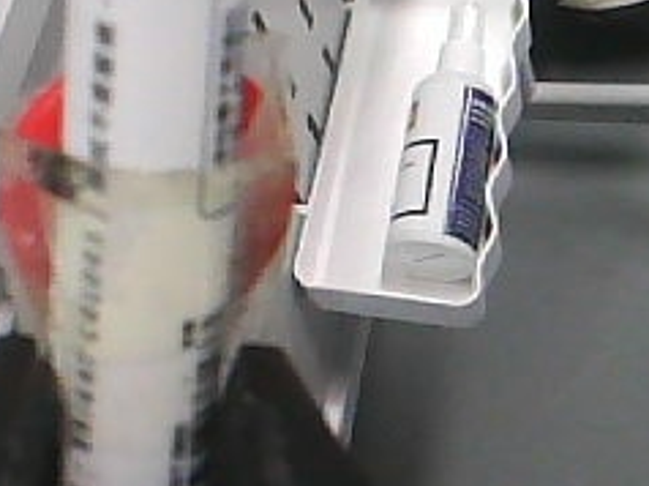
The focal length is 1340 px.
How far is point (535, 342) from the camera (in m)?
1.06
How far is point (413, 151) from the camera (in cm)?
62.7
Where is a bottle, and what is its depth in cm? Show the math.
Pixel: (451, 126)
Opposite edges: (406, 135), (492, 149)
Size in the image = √((492 - 406)² + (149 - 135)²) = 87 px
Physical size ≈ 3.9 cm
Distance = focal length · physical size / size in the image = 1340 · 3.9 / 87 = 60.1 cm
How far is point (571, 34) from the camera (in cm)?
112.9
